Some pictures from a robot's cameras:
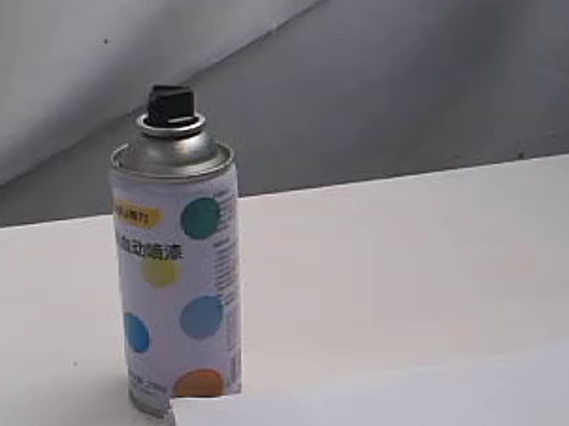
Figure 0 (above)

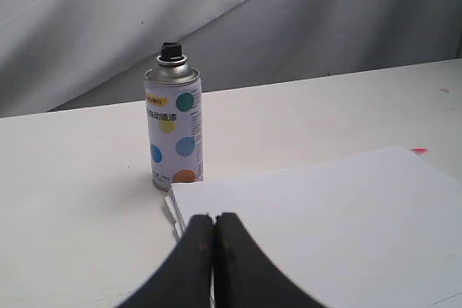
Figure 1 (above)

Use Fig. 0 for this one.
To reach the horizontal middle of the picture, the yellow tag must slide right.
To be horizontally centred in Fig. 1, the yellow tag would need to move right.
